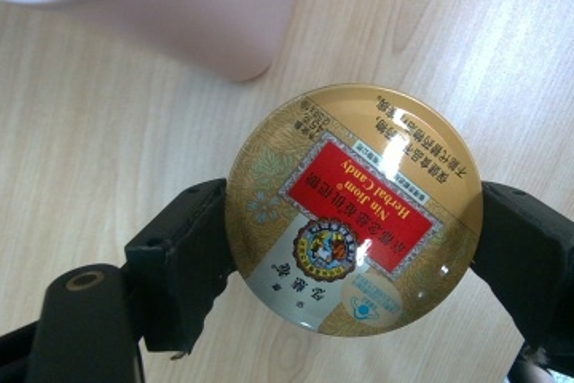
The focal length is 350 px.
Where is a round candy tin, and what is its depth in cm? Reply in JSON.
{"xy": [354, 208], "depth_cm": 8.7}
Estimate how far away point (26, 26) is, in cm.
19.8
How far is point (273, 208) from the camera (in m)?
0.089
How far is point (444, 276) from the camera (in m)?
0.092
